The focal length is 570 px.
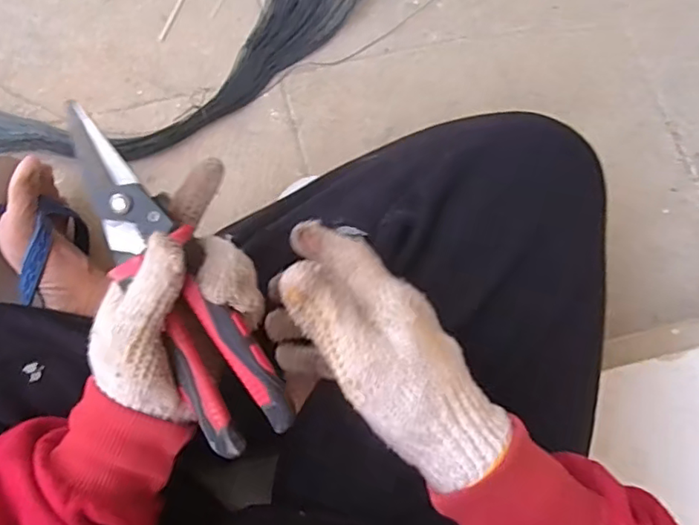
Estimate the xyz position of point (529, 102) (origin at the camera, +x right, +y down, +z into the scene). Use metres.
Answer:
(0.186, -0.174, 0.642)

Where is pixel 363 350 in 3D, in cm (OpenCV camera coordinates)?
(0.5, 4.2, 28.6)

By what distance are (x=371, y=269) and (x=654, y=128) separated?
0.476m

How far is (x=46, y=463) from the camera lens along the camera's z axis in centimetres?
30.8

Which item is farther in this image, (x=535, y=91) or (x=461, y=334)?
(x=535, y=91)

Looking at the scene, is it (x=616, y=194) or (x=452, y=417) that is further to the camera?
(x=616, y=194)

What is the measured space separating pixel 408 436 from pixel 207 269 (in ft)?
0.428

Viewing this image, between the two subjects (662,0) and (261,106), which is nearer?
(261,106)

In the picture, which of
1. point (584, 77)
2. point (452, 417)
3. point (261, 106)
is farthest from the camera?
point (584, 77)

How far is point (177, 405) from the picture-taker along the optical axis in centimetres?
32.2

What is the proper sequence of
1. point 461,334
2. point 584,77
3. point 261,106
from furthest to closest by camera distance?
point 584,77 → point 261,106 → point 461,334

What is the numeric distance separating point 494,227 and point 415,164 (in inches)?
2.57

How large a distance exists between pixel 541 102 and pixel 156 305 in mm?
505

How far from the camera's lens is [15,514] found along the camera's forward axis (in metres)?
0.296

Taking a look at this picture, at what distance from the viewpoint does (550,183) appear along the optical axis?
1.234 feet

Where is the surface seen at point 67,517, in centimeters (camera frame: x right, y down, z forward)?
(-14.9, 13.5, 29.0)

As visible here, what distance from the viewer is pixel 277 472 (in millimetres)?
457

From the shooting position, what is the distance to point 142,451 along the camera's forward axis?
32.4 cm

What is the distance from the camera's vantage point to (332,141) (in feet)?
1.999

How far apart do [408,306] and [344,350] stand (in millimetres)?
45

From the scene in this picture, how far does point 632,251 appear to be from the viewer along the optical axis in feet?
2.096

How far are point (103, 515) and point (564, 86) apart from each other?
0.600m

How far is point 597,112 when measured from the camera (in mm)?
654
